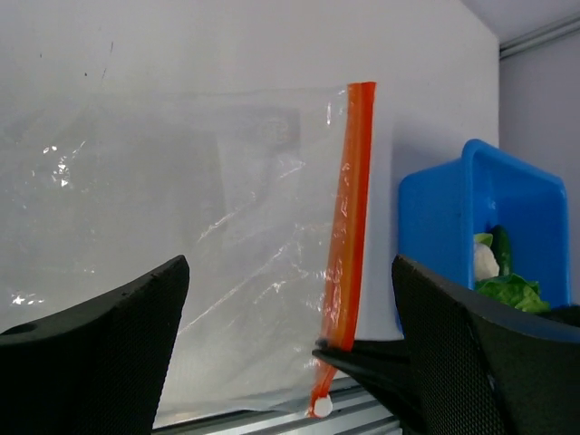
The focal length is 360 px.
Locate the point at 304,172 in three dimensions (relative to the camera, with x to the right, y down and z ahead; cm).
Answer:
(1.6, -5.2, 43.4)

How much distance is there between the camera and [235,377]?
363 mm

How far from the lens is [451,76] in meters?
0.68

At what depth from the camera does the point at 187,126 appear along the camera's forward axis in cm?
34.5

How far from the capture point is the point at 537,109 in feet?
2.62

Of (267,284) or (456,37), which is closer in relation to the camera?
(267,284)

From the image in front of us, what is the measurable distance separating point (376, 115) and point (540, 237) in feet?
1.45

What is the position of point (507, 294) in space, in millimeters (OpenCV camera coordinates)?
(280, 104, 448)

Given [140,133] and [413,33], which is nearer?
[140,133]

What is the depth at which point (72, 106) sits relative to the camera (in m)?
0.28

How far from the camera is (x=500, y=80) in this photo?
34.34 inches

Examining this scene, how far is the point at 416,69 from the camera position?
1.970ft

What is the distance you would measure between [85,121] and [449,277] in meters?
0.43

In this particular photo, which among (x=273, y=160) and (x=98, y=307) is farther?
(x=273, y=160)

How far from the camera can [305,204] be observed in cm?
43.3

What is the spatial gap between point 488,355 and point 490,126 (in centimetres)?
82.9

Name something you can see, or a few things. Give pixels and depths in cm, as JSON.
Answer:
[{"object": "blue bin", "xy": [444, 218], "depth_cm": 46.6}]

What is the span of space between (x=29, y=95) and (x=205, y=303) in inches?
8.85
